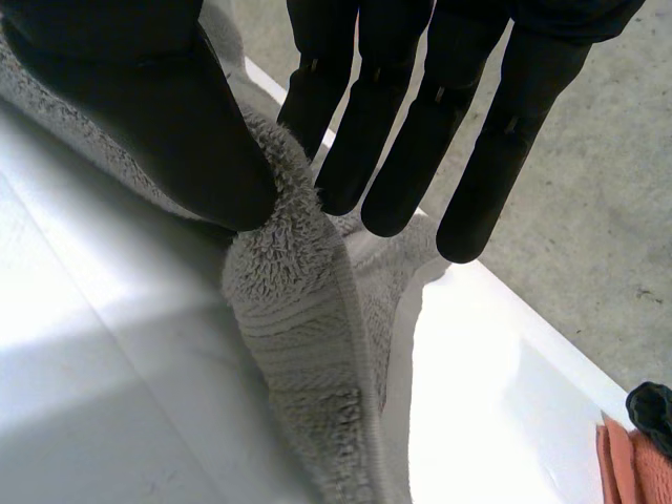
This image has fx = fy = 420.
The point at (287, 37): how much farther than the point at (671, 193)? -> 24.2 cm
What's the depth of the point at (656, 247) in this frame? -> 49.3 cm
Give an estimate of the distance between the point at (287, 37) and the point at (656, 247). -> 64.1 cm
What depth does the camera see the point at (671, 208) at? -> 48.3 cm
